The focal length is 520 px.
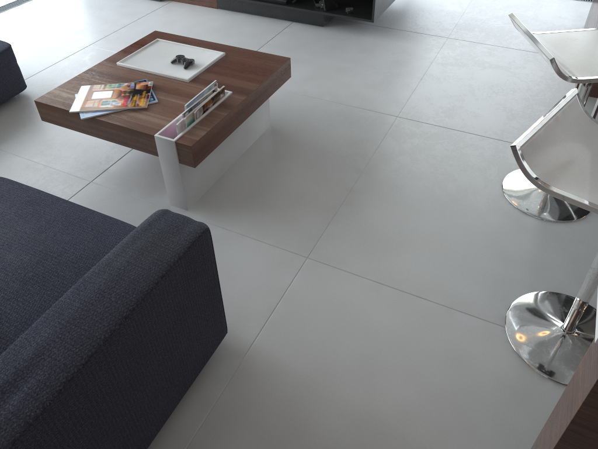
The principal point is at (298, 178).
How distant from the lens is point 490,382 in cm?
151

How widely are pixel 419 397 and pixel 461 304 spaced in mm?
378

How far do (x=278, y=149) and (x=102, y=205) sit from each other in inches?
32.1

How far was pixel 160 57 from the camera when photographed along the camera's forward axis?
2451 mm

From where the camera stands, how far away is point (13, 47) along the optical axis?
3398 millimetres

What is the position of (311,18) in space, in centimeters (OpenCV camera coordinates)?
(9, -111, 357)

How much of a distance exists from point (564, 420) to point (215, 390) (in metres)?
0.92

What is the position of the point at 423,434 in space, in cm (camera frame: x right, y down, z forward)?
(34, 69, 139)

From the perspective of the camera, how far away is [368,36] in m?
3.44

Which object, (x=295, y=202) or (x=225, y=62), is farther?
(x=225, y=62)

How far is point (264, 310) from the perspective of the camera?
67.7 inches

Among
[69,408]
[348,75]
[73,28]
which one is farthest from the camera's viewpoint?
[73,28]

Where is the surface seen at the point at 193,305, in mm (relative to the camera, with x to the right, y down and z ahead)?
(-278, 335, 1361)

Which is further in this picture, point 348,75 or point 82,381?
point 348,75

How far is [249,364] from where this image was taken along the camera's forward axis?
61.6 inches

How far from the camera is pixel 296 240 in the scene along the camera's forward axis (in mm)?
1970

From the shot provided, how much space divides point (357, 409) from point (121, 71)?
175 centimetres

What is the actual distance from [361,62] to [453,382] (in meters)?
2.09

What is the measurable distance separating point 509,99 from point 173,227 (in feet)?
6.96

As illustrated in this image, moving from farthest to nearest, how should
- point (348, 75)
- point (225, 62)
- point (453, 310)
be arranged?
point (348, 75) > point (225, 62) > point (453, 310)

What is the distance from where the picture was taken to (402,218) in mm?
2055

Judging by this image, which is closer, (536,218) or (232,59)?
(536,218)

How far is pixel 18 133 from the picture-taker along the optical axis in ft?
8.50
